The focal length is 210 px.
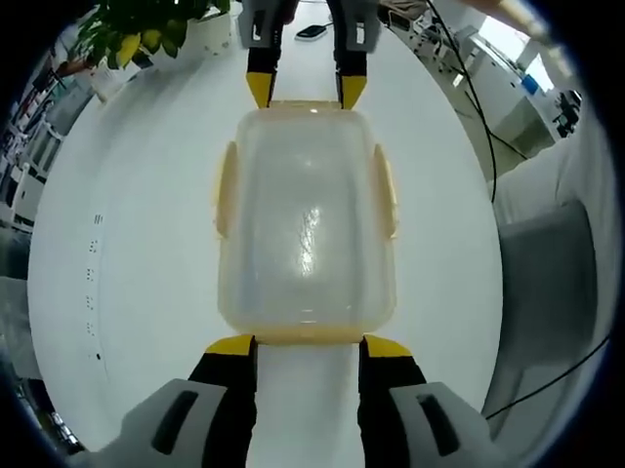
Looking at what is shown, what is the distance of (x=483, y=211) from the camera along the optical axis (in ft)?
0.70

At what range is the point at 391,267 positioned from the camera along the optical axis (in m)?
0.19

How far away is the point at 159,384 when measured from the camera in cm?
14.9

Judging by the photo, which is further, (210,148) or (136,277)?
(210,148)

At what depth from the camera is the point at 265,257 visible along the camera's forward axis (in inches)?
6.75

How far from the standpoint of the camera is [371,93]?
25.2 centimetres

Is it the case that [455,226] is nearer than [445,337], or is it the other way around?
[445,337]

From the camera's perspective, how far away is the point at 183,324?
6.71 inches

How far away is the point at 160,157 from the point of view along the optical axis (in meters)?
0.21

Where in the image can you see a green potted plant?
(137, 29)

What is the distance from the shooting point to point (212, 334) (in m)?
0.17

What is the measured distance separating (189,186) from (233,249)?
0.347ft

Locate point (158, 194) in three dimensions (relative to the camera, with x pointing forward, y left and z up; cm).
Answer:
(20.1, 18.6, 5.8)

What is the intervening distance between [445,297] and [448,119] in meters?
0.30

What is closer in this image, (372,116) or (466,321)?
(466,321)

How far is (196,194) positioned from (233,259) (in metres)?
0.10

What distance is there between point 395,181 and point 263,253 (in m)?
0.17

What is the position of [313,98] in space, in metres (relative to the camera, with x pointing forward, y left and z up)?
(0.242, -0.007, 0.201)
